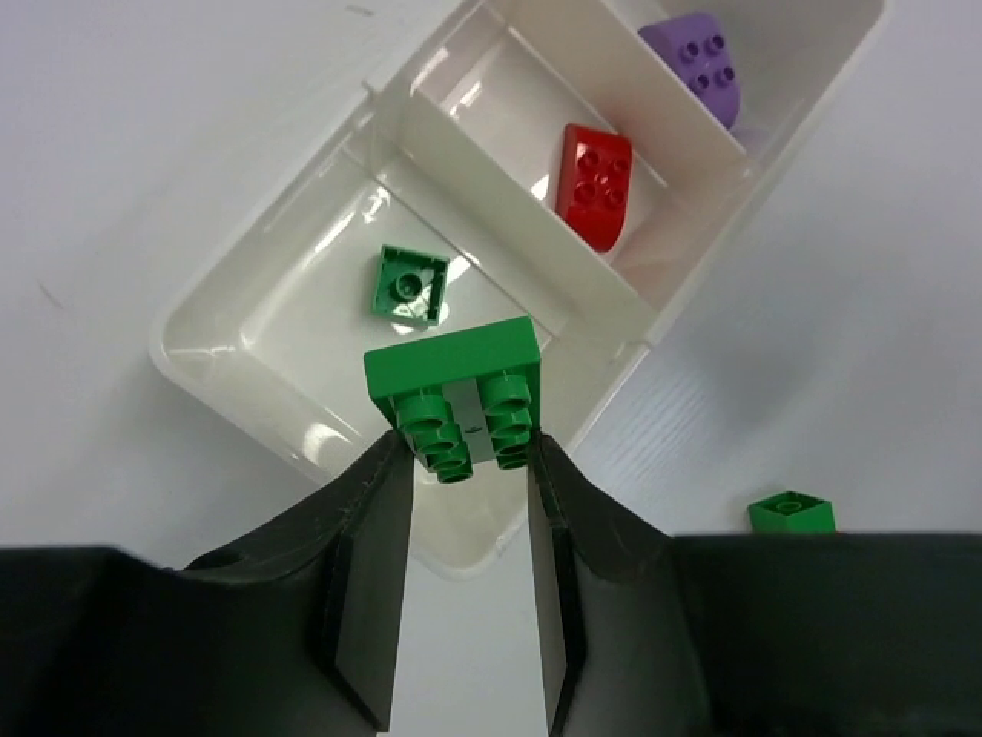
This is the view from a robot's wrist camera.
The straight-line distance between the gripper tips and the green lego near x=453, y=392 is 4.0 cm.
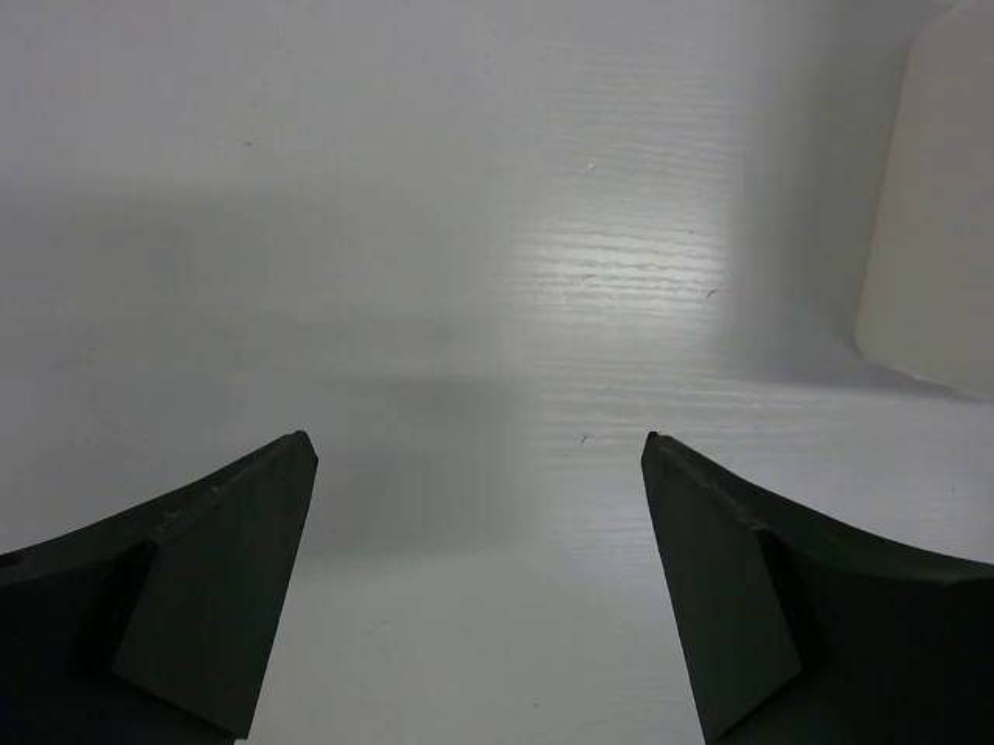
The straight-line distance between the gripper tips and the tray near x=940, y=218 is 17.8 cm.
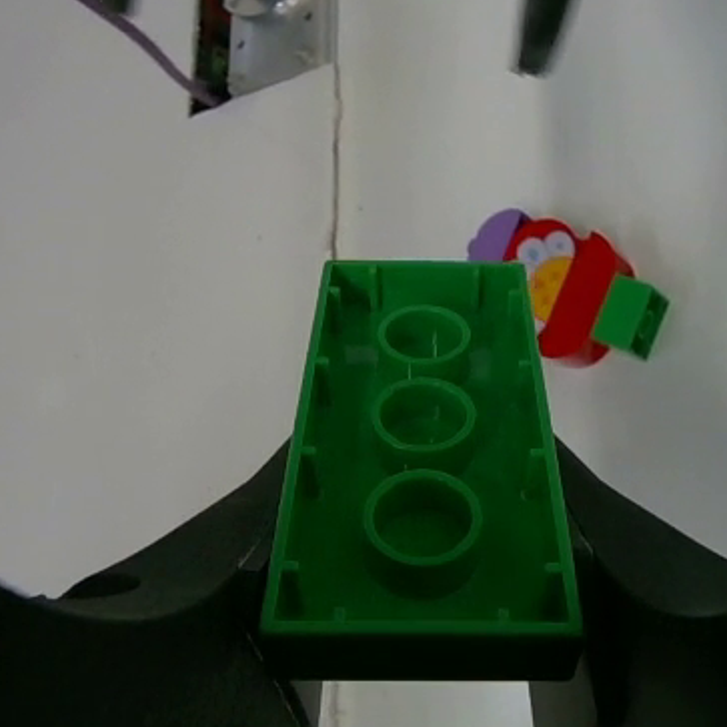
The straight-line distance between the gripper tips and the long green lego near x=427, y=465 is 5.3 cm.
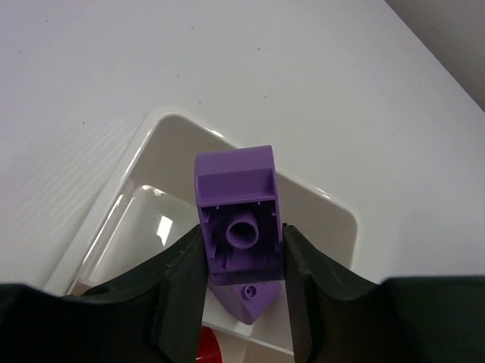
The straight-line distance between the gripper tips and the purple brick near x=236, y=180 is 3.5 cm.
